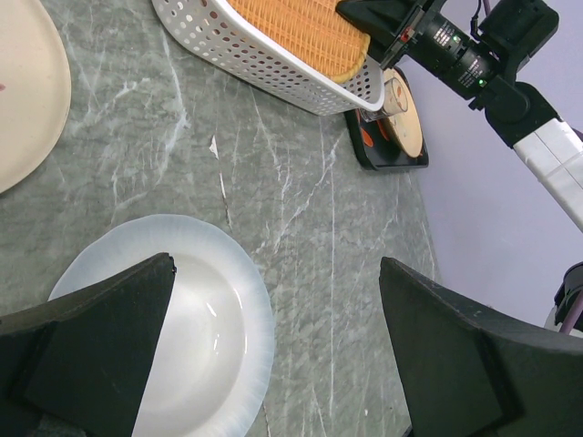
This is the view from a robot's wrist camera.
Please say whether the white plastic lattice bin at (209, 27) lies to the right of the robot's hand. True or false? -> False
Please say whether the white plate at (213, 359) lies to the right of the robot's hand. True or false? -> False
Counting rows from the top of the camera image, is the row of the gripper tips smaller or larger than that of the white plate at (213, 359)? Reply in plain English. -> The row number is smaller for the gripper tips.
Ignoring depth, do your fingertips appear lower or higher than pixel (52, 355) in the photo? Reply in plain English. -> The fingertips are higher in the photo.
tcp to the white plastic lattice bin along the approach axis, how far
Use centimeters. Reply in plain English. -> Only counting the approach direction, the white plastic lattice bin is forward of the fingertip plane by 25 centimetres.
